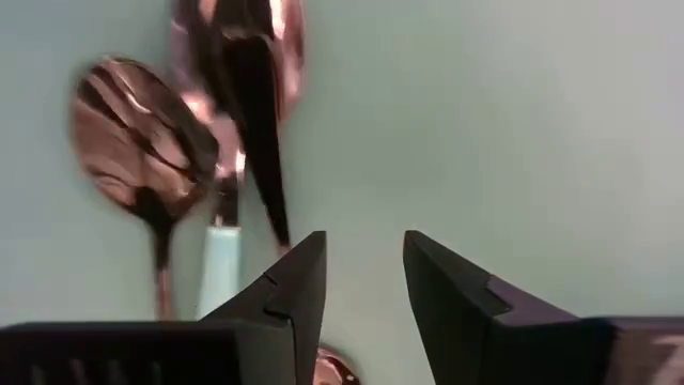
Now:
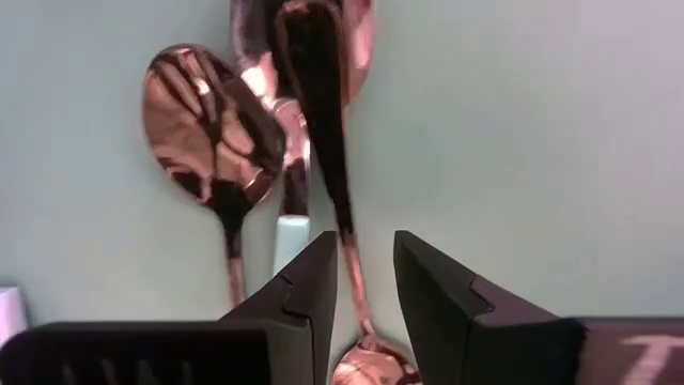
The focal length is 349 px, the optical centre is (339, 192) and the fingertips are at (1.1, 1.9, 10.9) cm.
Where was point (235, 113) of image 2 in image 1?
[166, 126]
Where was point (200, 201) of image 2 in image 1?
[128, 210]
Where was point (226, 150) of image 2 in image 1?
[155, 160]
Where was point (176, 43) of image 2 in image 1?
[109, 55]
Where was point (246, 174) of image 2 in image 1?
[176, 185]
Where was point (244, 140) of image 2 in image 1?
[174, 151]
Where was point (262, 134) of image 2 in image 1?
[193, 146]
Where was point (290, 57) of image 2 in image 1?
[227, 80]
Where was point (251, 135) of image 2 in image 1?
[182, 146]
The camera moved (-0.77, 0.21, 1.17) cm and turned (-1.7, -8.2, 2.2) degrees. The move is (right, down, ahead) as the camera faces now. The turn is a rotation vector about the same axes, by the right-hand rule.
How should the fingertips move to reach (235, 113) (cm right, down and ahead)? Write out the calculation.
Match in image 1: (166, 126)
Lens distortion: small
Without the rotation = (166, 126) rotated by (1.7, 8.2, -2.2) degrees = (221, 125)
Shift in x = 221 - 235 = -14 px
Pixels from centre = 221 - 339 = -118 px
Depth = (focal length * move right - pixels from centre * move ahead) / shift = (349 * (-0.77) - (-118) * 1.17) / (-14) = (-268.73 - (-138.06)) / (-14) = -130.67 / (-14) = 9.3 cm
Right of the camera = (x - centre x) * depth / focal length = (235 - 339) * 9.3 / 349 = -2.8 cm
Down from the camera = (y - centre y) * depth / focal length = (113 - 192) * 9.3 / 349 = -2.1 cm
Offset = (right, down, depth) - fingertips = (-2.8, -2.1, 9.3) - (1.1, 1.9, 10.9) = (-3.9, -4.0, -1.6) cm
Between the fingers? no
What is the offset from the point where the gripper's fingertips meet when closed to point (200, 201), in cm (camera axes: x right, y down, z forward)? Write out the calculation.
Match in image 1: (128, 210)
Lens distortion: small
Without the rotation = (128, 210) rotated by (1.7, 8.2, -2.2) degrees = (192, 205)
Shift in x = 192 - 200 = -8 px, too small to triangulate
Depth by eye ~ 11.2 cm
Right of the camera = (x - centre x) * depth / focal length = (200 - 339) * 11.2 / 349 = -4.5 cm
Down from the camera = (y - centre y) * depth / focal length = (201 - 192) * 11.2 / 349 = 0.3 cm
Offset = (right, down, depth) - fingertips = (-4.5, 0.3, 11.2) - (1.1, 1.9, 10.9) = (-5.6, -1.6, 0.3) cm
Between the fingers? no
